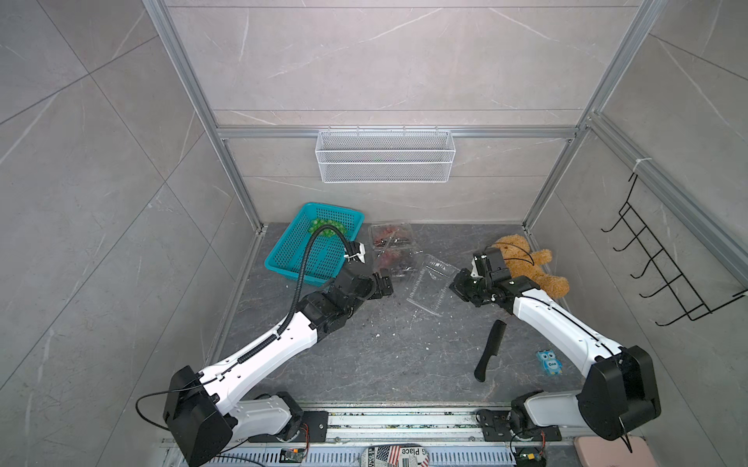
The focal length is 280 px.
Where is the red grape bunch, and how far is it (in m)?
(394, 237), 1.084 m
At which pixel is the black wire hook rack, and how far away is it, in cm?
(676, 276), 63.2 cm
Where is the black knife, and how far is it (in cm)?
(479, 373), 84.0 cm
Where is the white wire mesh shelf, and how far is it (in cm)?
(403, 149), 93.8 cm
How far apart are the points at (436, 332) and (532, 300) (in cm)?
41.6
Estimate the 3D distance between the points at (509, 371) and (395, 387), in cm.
34.7
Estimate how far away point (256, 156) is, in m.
1.017
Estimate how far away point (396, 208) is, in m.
1.199
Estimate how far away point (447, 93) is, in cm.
85.0
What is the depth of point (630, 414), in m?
0.425
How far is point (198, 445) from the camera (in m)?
0.387
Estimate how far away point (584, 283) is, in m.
0.974
